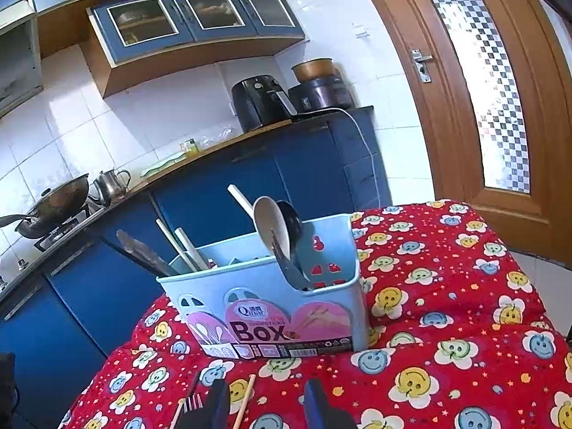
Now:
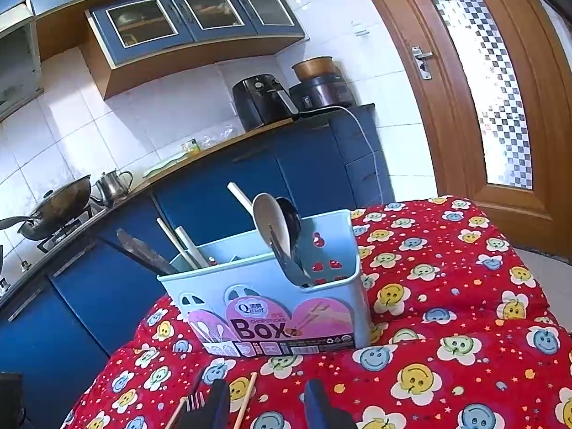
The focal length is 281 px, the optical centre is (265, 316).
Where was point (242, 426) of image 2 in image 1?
[241, 428]
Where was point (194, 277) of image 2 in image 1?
[194, 279]
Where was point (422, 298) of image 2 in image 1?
[420, 302]
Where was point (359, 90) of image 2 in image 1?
[358, 92]
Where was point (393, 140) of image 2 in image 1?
[391, 142]
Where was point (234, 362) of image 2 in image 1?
[232, 364]
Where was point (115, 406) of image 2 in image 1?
[113, 407]
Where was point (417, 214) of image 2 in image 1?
[415, 218]
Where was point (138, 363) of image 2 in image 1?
[135, 364]
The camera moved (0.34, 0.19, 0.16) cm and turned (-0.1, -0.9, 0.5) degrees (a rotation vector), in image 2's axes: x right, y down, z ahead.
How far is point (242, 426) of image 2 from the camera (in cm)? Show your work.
In image 1: (241, 428)
Lens distortion: too large to triangulate
Depth ≈ 22.5 cm
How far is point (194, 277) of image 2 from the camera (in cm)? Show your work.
In image 1: (194, 279)
Lens distortion: small
Corrected for the turn = (194, 279) rotated by (0.1, 0.9, -0.5) degrees = (198, 279)
Shift in x = 198 - 194 = 4 px, too small to triangulate
Depth ≈ 24.5 cm
